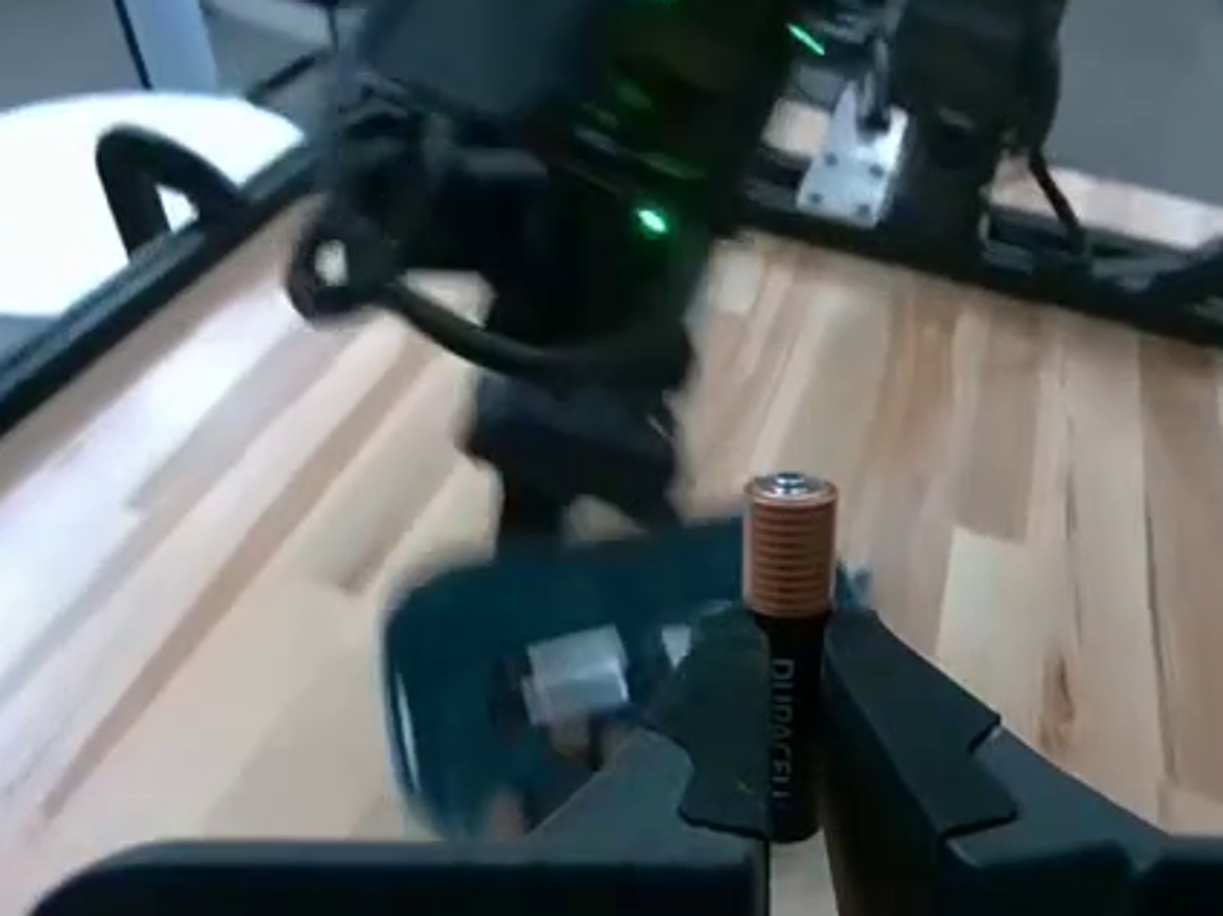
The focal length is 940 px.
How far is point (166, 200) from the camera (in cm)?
55.2
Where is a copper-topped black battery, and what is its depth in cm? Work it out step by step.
Location: (787, 538)
Opposite edges: (790, 475), (790, 842)
Apparent size = 842 - 475 = 367 px
Real size ≈ 3.7 cm
Distance from the camera = focal length * real size / apparent size = 940 * 3.7 / 367 = 9.5 cm
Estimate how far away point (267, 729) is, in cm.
32.8
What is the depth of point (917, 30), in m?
0.474
